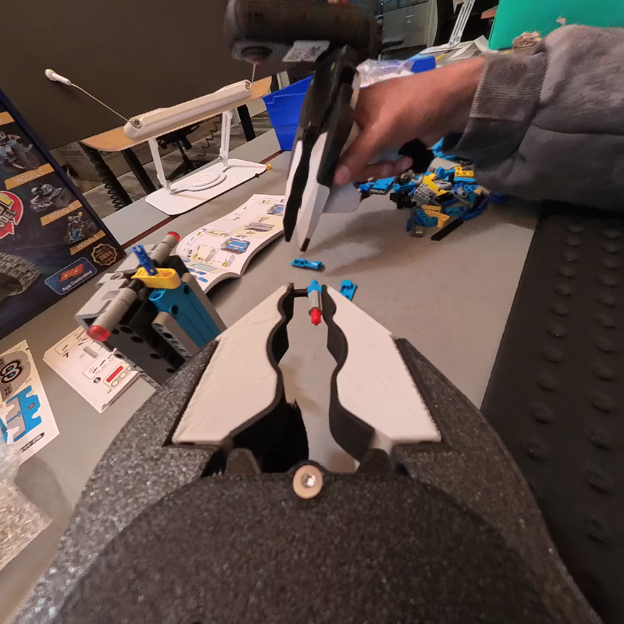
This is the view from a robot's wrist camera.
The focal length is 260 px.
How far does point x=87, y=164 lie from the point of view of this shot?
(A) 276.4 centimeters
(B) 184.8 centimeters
(A) 276.4 centimeters
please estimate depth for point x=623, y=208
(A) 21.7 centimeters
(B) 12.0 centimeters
(A) 21.7 centimeters
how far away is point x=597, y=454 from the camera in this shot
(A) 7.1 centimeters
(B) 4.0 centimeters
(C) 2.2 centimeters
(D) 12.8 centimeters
(D) 12.8 centimeters
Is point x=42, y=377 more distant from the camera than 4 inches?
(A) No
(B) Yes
(B) Yes
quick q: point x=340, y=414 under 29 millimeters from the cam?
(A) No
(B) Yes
(A) No
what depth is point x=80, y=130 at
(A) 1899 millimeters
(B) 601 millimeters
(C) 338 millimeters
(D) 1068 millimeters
(C) 338 millimeters
